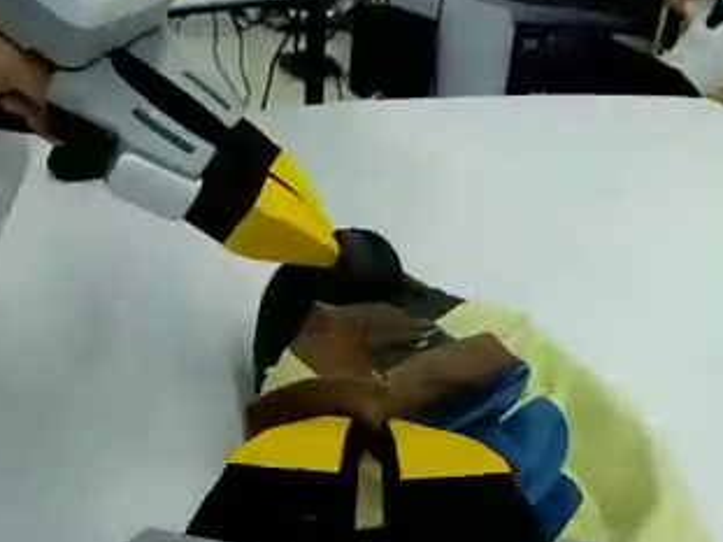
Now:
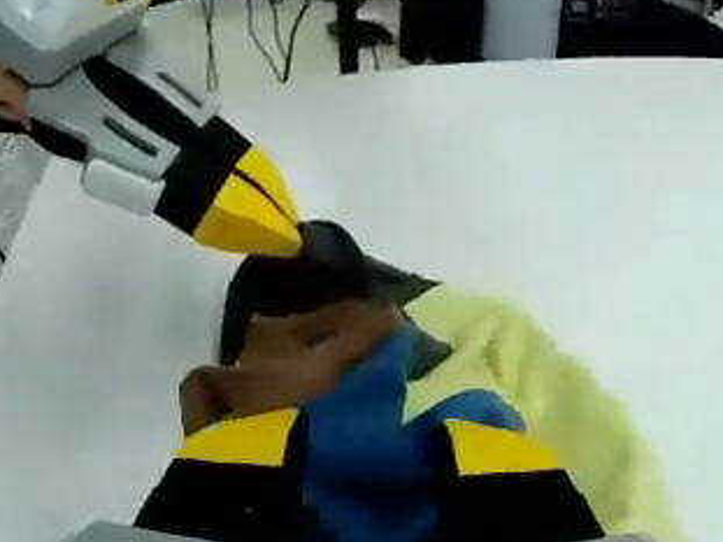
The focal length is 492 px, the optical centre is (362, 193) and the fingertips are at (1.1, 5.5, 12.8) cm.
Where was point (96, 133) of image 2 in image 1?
[127, 126]
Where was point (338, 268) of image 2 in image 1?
[377, 279]
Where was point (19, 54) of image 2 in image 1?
[50, 31]
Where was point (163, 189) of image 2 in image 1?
[200, 190]
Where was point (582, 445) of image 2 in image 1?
[604, 449]
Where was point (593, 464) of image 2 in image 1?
[616, 467]
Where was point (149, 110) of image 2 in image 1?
[178, 107]
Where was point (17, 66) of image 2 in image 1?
[43, 46]
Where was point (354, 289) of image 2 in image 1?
[395, 300]
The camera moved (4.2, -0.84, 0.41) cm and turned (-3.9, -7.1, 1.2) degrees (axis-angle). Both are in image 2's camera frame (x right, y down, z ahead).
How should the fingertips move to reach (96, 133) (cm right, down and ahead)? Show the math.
In image 1: (127, 126)
Lens distortion: too large to triangulate
Depth by eye ≈ 16.9 cm
Right of the camera ≈ -10.3 cm
Down from the camera ≈ -2.3 cm
Offset = (right, down, depth) - fingertips = (-10.3, -2.3, 16.9) - (1.1, 5.5, 12.8) = (-11.4, -7.8, 4.1) cm
If I closed now, would that point be between the fingertips? no
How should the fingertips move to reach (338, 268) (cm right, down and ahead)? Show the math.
In image 1: (377, 279)
Lens distortion: small
With the camera's turn undone = (377, 279) rotated by (3.9, 7.1, -1.2) degrees = (440, 245)
Shift in x = 440 - 338 = 102 px
Pixels from centre = 440 - 362 = 78 px
Depth = (focal length × move right - pixels from centre × move ahead) / shift = (492 × 4.2 - 78 × 0.41) / 102 = (2066.4 - 31.98) / 102 = 2034.42 / 102 = 19.9 cm
Right of the camera = (x - centre x) × depth / focal length = (338 - 362) × 19.9 / 492 = -1.0 cm
Down from the camera = (y - centre y) × depth / focal length = (268 - 193) × 19.9 / 492 = 3.0 cm
Offset = (right, down, depth) - fingertips = (-1.0, 3.0, 19.9) - (1.1, 5.5, 12.8) = (-2.1, -2.5, 7.1) cm
If I closed now, would that point be between the fingertips? no
